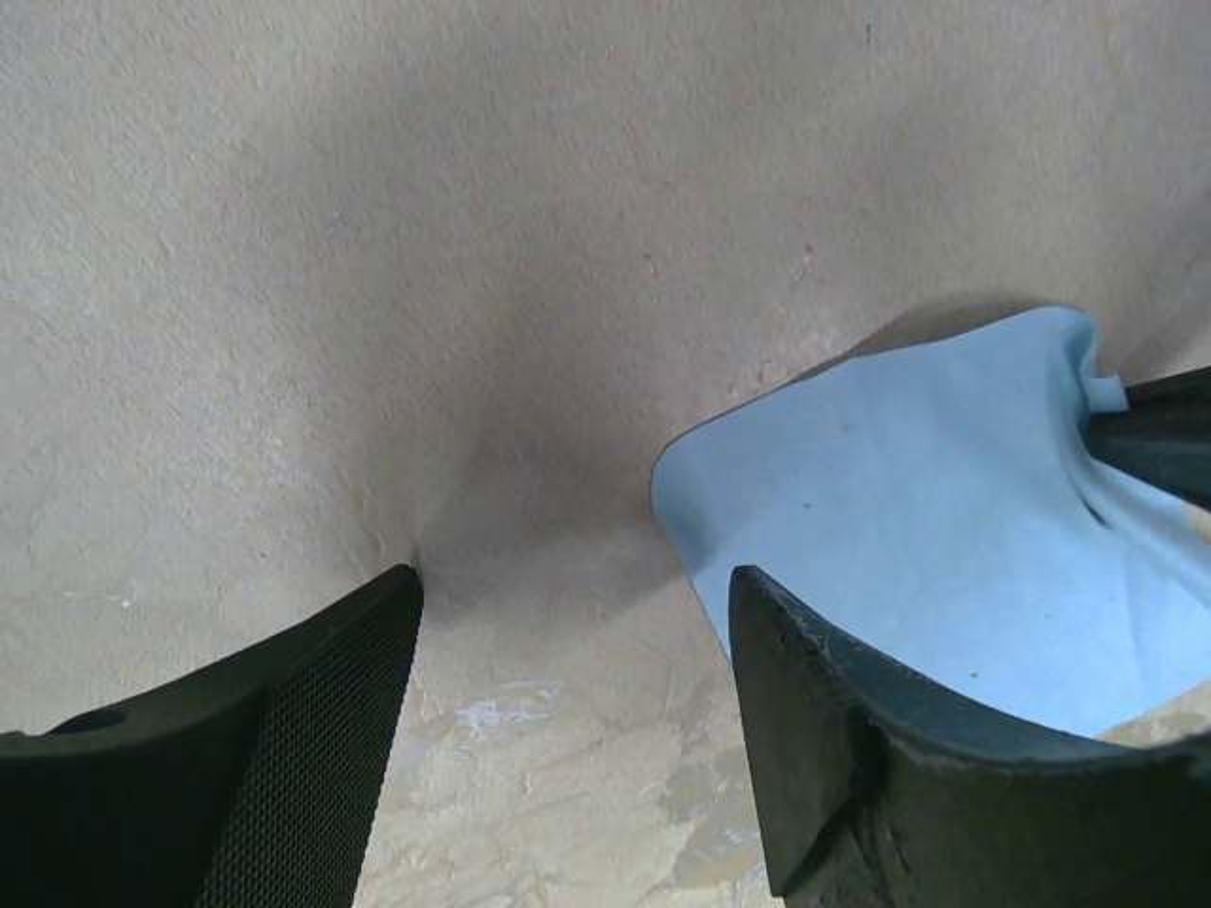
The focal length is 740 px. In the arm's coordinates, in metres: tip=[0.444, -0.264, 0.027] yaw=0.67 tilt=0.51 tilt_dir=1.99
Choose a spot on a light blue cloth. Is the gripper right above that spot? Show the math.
Light blue cloth: pixel (918, 490)
Going straight down, the gripper lands at: (570, 565)
Error right in the picture ≈ 0.077 m
Error up in the picture ≈ 0.013 m
Picture right, in the arm's axes = (cos(yaw), sin(yaw)) = (cos(0.67), sin(0.67)) = (0.784, 0.621)
Picture up, in the arm's axes = (-sin(yaw), cos(yaw)) = (-0.621, 0.784)
Move = error right · picture right + error up · picture up = 0.077 · (0.784, 0.621) + 0.013 · (-0.621, 0.784) = (0.052, 0.058) m
Target = tip + move = (0.444, -0.264) + (0.052, 0.058) = (0.496, -0.206) m
Distance to move = √(0.052² + 0.058²) = 0.078 m
Lined up (within 0.02 m)? 0.078 ≥ 0.02, so no
